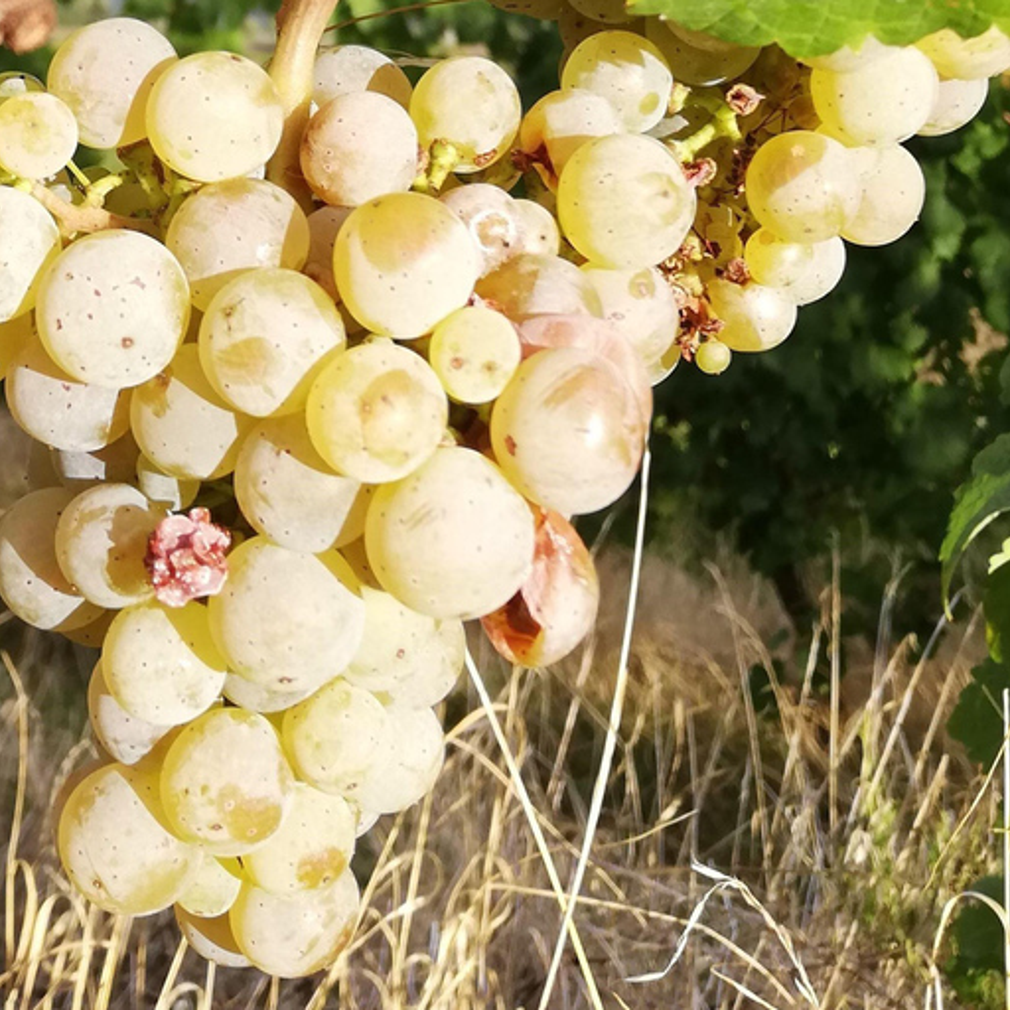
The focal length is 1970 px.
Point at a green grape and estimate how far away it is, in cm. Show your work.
Pixel: (450, 537)
Endpoints: (365, 527), (531, 545)
Size in the image = sqrt((531 - 365)**2 + (545 - 527)**2) = 167 px
Real size ~ 1.7 cm
Distance = focal length * real size / size in the image = 1970 * 1.7 / 167 = 20.1 cm
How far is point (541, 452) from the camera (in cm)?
19.4
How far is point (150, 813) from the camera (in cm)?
22.9
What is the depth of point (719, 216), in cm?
23.9
